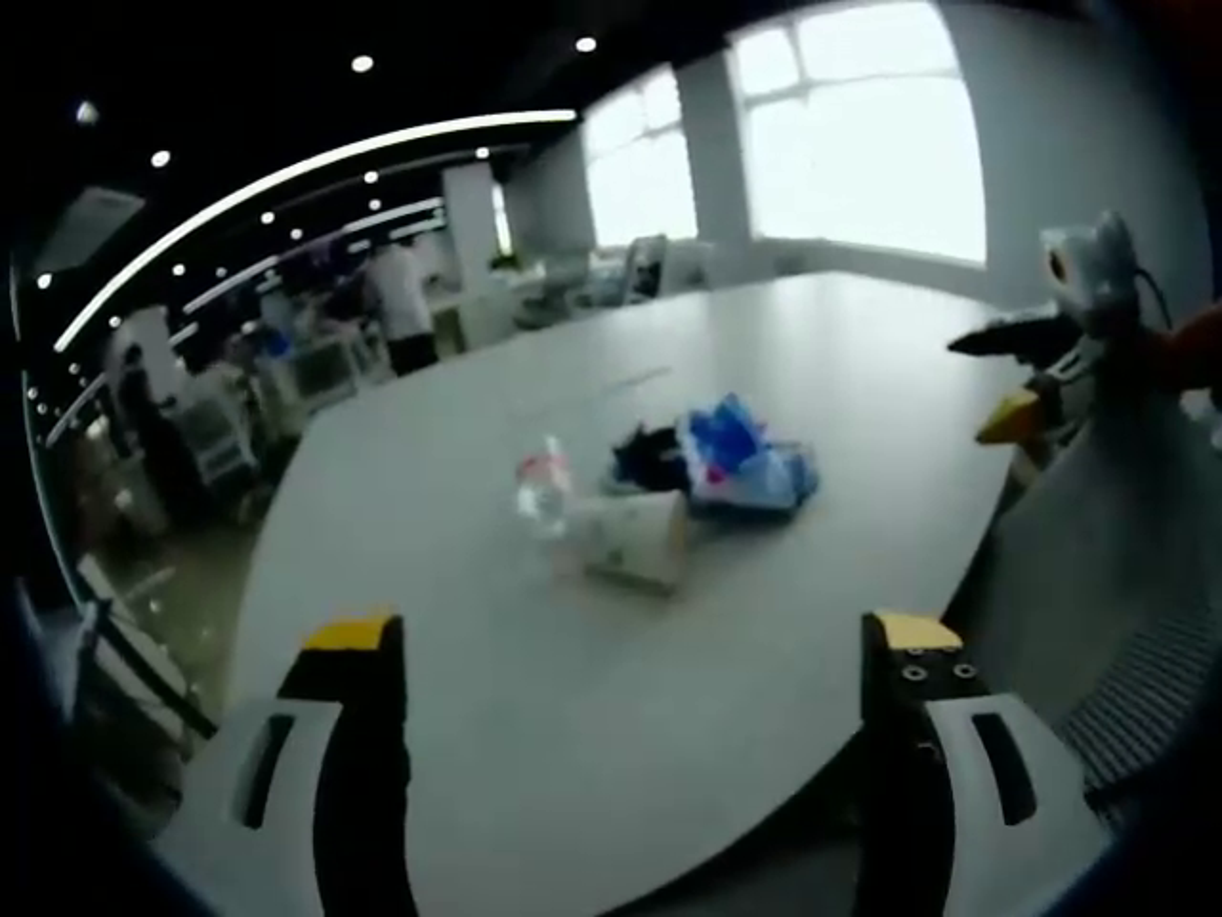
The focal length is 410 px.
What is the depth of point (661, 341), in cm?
87.8
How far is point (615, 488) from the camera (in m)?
0.394
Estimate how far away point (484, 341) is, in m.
2.989
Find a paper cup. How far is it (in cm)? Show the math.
Pixel: (625, 535)
Edge pixels: (627, 497), (627, 575)
Size in the image = 575 - 497 = 78 px
Real size: about 5.7 cm
Depth = focal length * real size / size in the image = 410 * 5.7 / 78 = 30.0 cm
